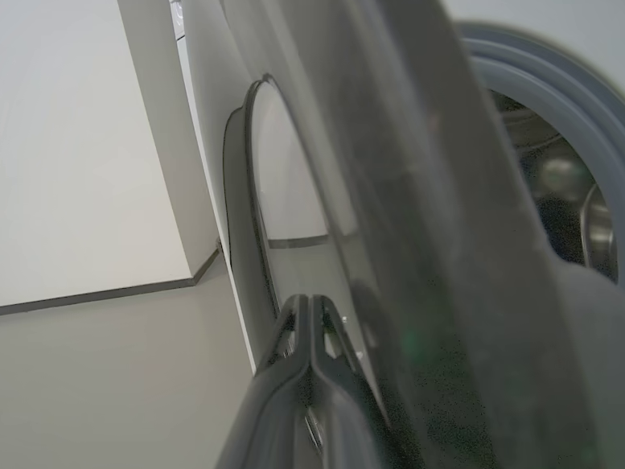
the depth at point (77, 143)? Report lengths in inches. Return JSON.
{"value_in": 52.8}

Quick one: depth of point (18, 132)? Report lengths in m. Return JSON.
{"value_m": 1.335}

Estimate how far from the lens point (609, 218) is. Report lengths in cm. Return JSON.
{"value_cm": 21.1}

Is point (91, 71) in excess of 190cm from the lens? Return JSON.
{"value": false}

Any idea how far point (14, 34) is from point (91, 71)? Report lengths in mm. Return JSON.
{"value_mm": 282}

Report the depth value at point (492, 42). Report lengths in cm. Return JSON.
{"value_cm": 22.4}

